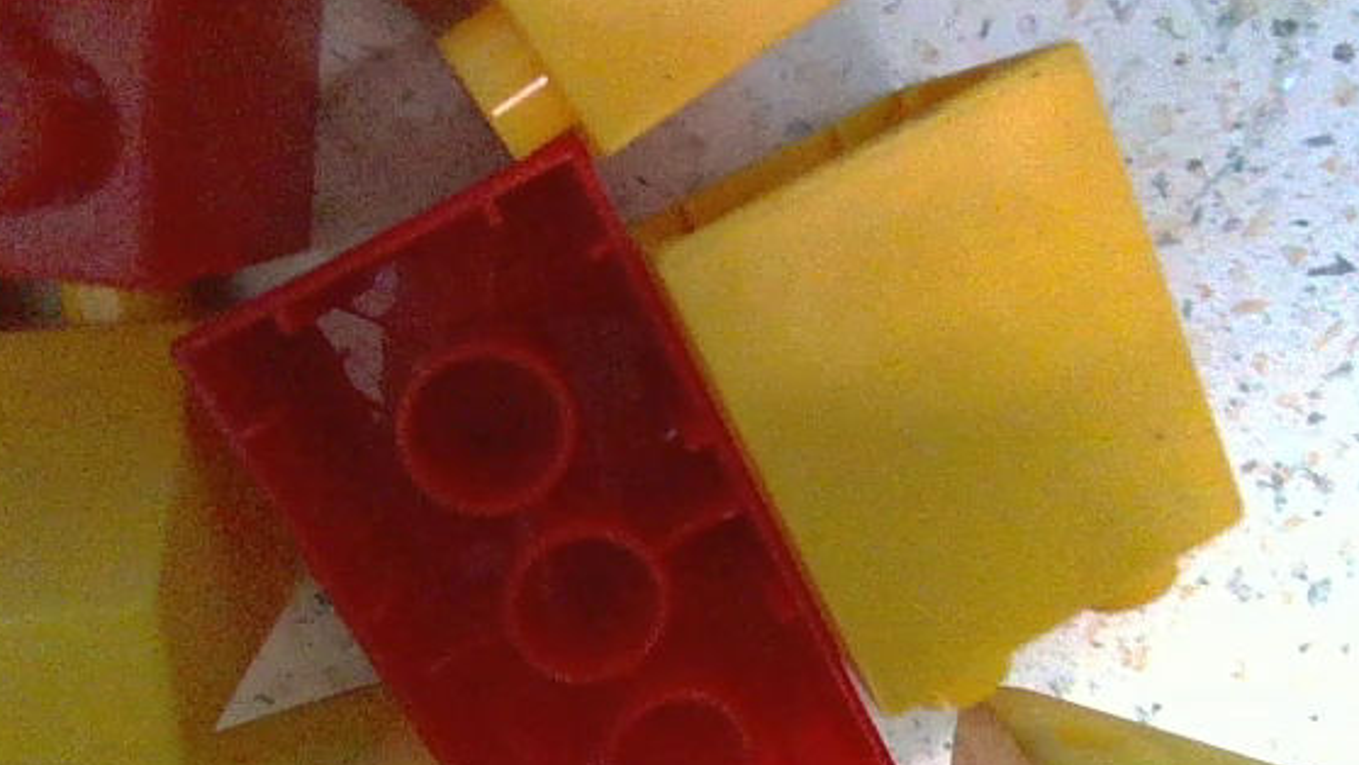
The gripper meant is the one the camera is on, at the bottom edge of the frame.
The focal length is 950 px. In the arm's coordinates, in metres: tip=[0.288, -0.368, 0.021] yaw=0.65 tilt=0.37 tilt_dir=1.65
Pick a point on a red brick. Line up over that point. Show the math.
Red brick: at (551, 585)
Spot straight below the gripper: (697, 736)
Offset right in the image ≈ -0.015 m
Offset up in the image ≈ 0.021 m
Image right, in the arm's axes = (cos(yaw), sin(yaw)) = (cos(0.65), sin(0.65)) = (0.796, 0.605)
Image up, in the arm's axes = (-sin(yaw), cos(yaw)) = (-0.605, 0.796)
Move = offset right × image right + offset up × image up = -0.015 × (0.796, 0.605) + 0.021 × (-0.605, 0.796) = (-0.025, 0.008) m
Target = tip + move = (0.288, -0.368) + (-0.025, 0.008) = (0.263, -0.360) m
Length of the move = √((-0.025)² + 0.008²) = 0.026 m
Lined up to begin with (within 0.02 m)? 0.026 ≥ 0.02, so no
